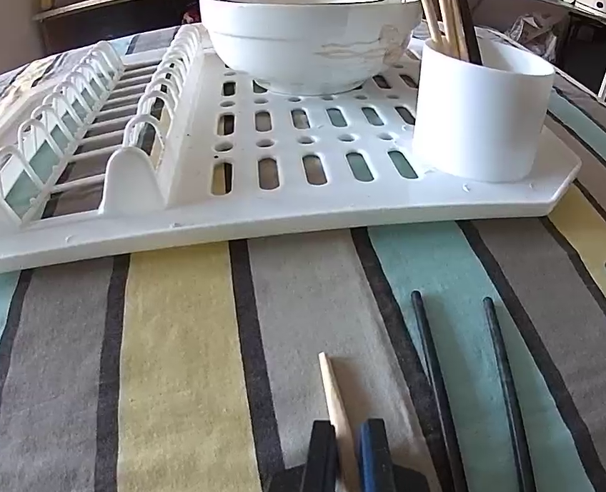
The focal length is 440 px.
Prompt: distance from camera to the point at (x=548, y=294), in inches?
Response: 6.5

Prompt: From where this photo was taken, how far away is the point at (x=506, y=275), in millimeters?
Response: 171

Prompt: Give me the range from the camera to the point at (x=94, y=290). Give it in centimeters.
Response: 16.5

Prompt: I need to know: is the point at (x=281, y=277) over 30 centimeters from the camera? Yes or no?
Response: No

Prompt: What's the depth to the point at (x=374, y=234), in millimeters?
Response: 188

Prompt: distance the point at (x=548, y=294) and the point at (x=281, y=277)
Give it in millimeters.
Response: 112

